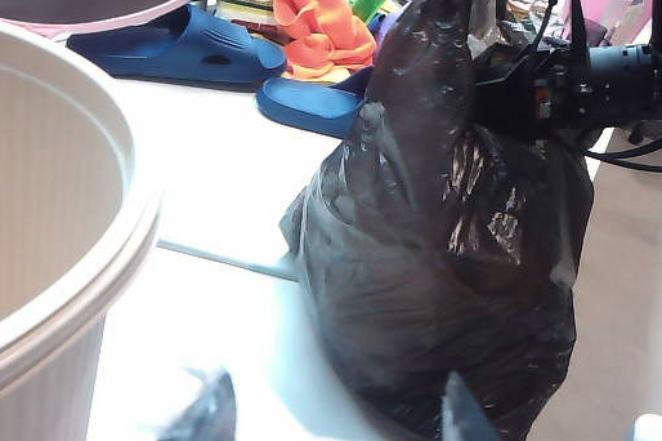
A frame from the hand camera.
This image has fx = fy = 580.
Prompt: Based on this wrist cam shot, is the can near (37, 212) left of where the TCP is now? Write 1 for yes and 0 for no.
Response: 1

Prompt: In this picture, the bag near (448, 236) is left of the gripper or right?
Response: Right

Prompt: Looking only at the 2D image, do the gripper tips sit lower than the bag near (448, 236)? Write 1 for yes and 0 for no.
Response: 1

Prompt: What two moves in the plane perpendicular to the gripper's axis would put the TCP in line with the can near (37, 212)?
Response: Left by 0.186 m, down by 0.099 m

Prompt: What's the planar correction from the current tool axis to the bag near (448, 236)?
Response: Right by 0.041 m, down by 0.138 m

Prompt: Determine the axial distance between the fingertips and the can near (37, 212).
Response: 0.199 m

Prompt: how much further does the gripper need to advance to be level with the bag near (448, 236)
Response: 0.231 m

